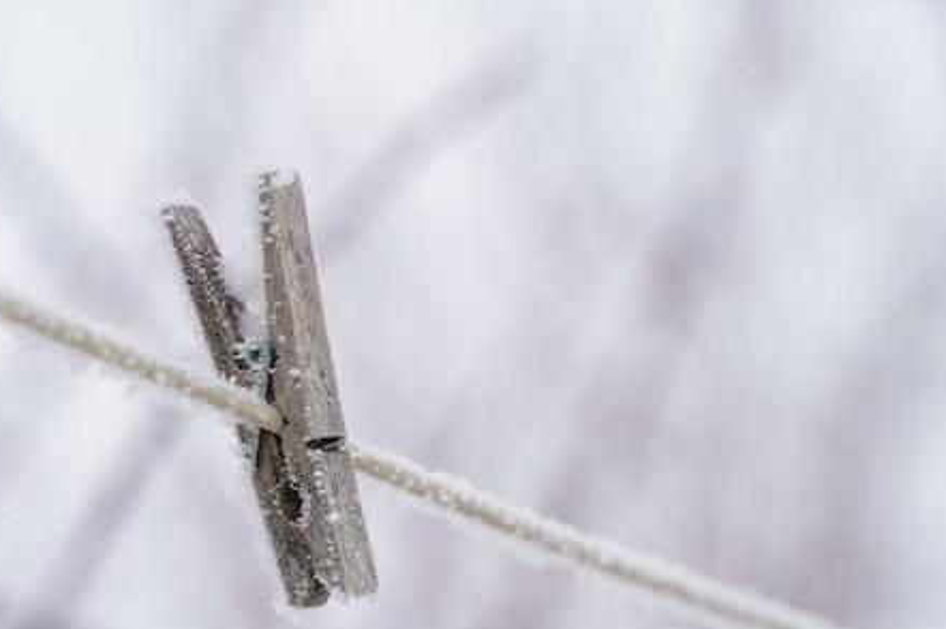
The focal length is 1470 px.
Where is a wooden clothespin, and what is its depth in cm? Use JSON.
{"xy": [296, 392], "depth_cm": 24.4}
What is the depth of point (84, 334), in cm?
20.5
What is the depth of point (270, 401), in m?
0.248
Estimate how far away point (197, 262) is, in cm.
24.5
